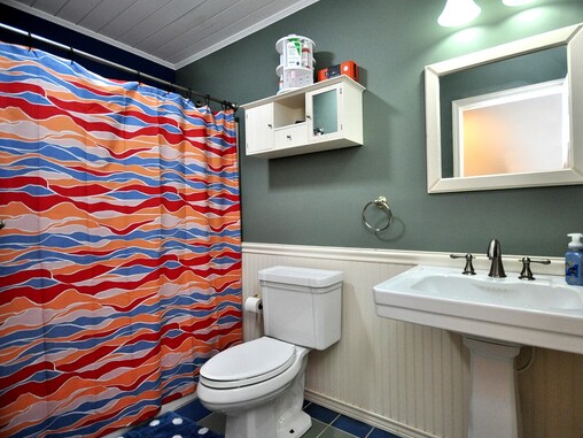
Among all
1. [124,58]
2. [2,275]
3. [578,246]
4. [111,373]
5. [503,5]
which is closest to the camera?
[578,246]

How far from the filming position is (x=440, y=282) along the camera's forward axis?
1230 mm

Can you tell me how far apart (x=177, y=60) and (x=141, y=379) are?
2.38 meters

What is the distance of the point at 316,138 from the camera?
1.58 meters

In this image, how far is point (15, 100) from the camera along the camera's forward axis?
1.41 meters

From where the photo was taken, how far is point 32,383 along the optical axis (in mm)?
1468

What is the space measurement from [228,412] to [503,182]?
1.50 metres

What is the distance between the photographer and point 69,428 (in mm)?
1559

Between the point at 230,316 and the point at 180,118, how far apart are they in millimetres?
1343

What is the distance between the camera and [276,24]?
6.48 ft

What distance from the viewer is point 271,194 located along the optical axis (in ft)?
6.78

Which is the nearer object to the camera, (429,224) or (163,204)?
(429,224)

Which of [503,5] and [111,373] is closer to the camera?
[503,5]

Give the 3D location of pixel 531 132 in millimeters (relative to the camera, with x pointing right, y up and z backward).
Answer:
(980, 350, -1126)

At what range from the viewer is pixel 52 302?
4.95ft

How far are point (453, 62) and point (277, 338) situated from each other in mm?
1646

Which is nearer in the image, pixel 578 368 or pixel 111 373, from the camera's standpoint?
pixel 578 368

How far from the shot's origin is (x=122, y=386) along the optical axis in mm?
1696

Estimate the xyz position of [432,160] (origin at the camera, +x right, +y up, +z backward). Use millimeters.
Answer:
(664, 275, -1351)

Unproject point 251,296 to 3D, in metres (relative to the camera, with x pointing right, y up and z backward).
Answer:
(-0.26, -0.54, -2.18)

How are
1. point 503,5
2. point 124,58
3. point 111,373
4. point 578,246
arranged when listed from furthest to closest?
point 124,58, point 111,373, point 503,5, point 578,246

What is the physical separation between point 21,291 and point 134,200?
1.97 ft

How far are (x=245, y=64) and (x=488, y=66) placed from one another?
1578 millimetres
